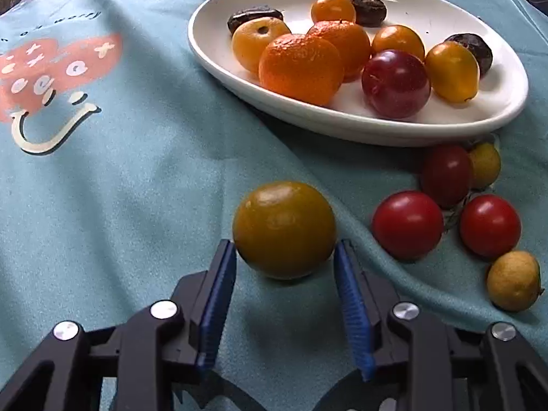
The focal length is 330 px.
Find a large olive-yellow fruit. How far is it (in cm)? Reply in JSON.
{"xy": [285, 229], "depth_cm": 11.2}
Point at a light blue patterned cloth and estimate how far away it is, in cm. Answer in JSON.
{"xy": [67, 198], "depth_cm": 14.7}
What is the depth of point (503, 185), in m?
0.17
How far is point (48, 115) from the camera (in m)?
0.19
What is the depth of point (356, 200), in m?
0.16
